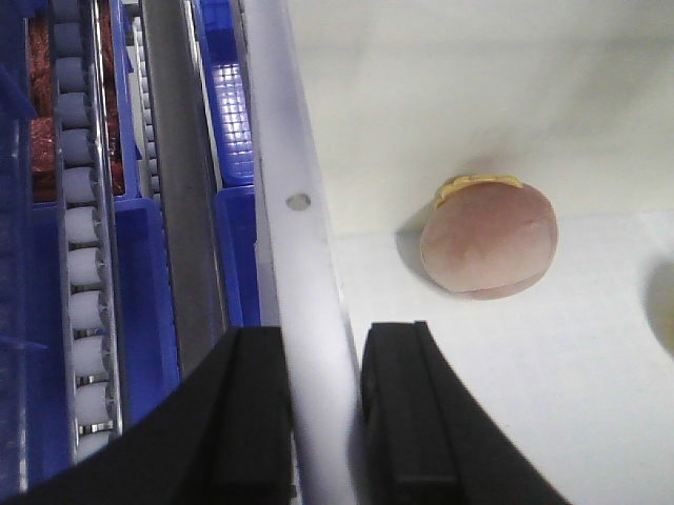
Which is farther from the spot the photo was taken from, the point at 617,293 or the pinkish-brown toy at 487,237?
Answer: the point at 617,293
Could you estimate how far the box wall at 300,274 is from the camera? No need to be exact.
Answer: 11 centimetres
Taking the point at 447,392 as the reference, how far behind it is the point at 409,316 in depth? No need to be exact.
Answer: 26 centimetres
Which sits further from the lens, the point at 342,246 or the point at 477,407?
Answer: the point at 342,246
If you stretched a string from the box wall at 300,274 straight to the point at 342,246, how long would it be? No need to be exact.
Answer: 26 centimetres
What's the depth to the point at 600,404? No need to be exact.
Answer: 32 centimetres
